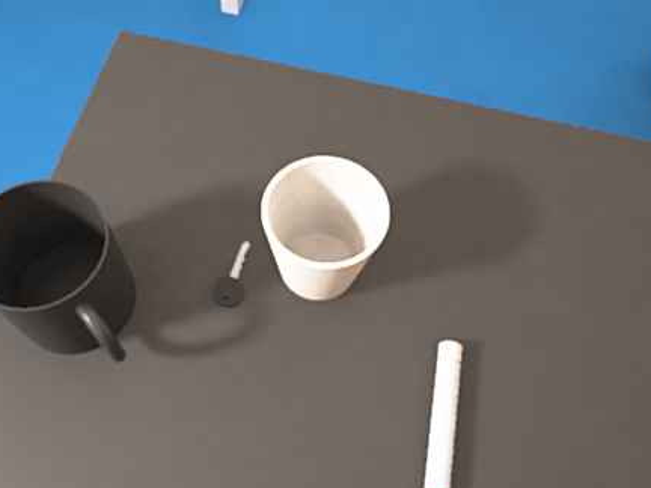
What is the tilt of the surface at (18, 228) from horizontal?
Approx. 90 degrees.
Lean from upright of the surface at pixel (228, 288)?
Approx. 90 degrees.
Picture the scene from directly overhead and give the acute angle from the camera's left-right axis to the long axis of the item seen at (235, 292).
Approx. 74 degrees.
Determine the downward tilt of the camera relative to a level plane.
Approx. 63 degrees.
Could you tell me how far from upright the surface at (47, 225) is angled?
Approx. 1 degree.
